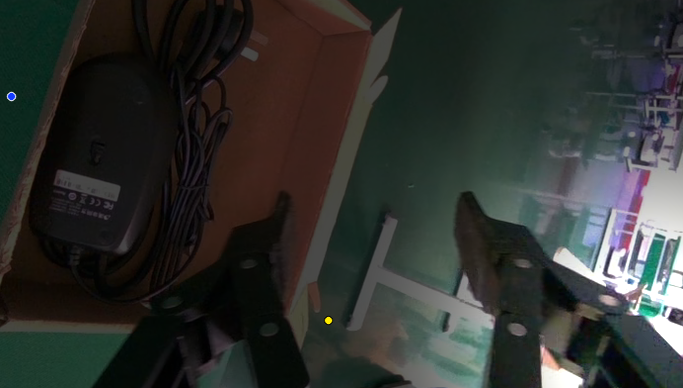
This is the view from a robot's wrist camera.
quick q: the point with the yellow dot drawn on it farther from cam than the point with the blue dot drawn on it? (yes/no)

yes

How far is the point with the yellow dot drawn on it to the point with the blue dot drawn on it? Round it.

1.4 metres

